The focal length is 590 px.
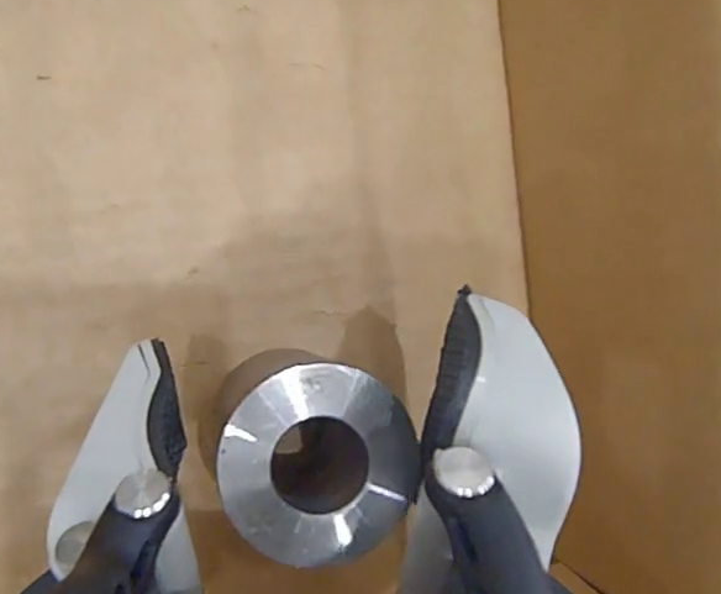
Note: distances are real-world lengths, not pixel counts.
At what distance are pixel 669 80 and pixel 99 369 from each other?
0.469 ft

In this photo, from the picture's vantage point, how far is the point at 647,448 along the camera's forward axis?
13.5 cm

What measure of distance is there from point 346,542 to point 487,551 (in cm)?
3.5

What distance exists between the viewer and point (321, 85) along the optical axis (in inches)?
6.16

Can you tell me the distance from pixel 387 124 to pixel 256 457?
0.321 feet

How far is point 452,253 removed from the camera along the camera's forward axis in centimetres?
16.5

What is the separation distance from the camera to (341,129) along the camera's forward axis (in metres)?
0.16

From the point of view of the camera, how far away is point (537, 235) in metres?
0.16

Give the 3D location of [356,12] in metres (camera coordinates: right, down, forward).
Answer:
(-0.002, -0.074, 0.158)

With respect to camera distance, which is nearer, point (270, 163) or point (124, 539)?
point (124, 539)

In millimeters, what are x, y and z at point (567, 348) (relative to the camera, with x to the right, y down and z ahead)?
(54, 14, 158)

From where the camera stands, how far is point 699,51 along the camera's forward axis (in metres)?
0.11

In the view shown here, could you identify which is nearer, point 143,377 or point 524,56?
point 143,377

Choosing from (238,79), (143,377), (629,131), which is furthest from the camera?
(238,79)

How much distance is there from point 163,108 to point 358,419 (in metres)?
0.09

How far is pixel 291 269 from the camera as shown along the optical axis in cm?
15.5

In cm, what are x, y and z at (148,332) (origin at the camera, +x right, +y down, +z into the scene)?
(-5.4, 0.9, 14.7)

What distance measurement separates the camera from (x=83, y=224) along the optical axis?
0.14 m

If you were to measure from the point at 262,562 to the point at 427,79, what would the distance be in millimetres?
138

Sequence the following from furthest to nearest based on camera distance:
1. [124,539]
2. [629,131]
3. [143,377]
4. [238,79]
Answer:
1. [238,79]
2. [629,131]
3. [143,377]
4. [124,539]

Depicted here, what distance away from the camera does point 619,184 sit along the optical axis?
0.14 meters

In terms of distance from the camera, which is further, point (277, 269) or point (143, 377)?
point (277, 269)

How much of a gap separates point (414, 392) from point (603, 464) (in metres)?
0.05
